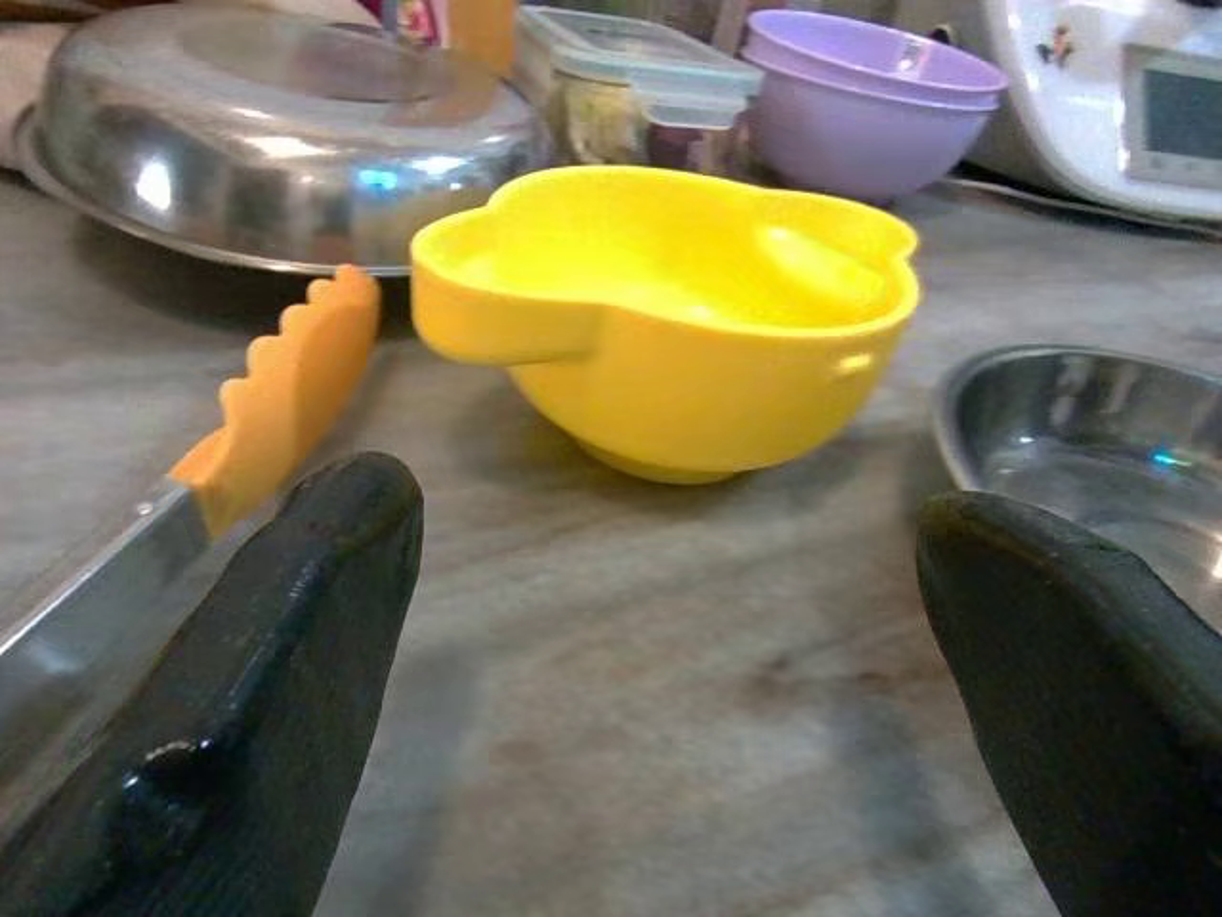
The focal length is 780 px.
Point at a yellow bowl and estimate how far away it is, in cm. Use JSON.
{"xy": [669, 316], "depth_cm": 15.2}
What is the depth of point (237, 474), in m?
0.14
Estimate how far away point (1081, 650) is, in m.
0.07
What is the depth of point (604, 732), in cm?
12.5
